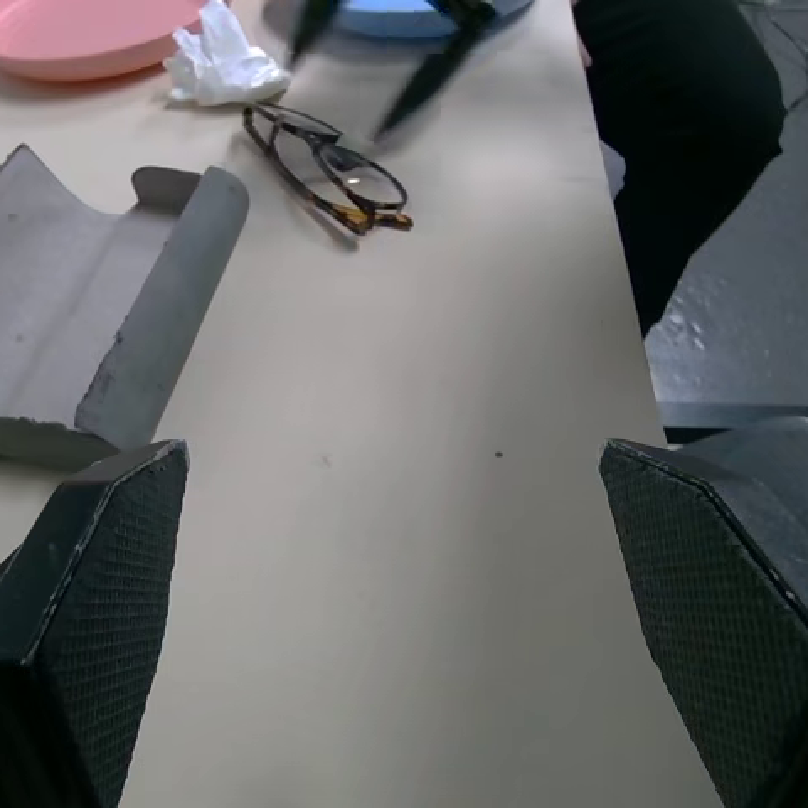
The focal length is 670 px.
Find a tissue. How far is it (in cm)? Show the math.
Pixel: (216, 68)
Opposite edges: (186, 100), (247, 43)
Apparent span = √((247 - 186)² + (100 - 43)²) = 83 px
Real span ≈ 4.9 cm
Distance from the camera = focal length · real span / apparent span = 670 · 4.9 / 83 = 39.6 cm
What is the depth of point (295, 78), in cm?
41.1
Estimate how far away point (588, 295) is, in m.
0.276
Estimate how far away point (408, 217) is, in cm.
31.2
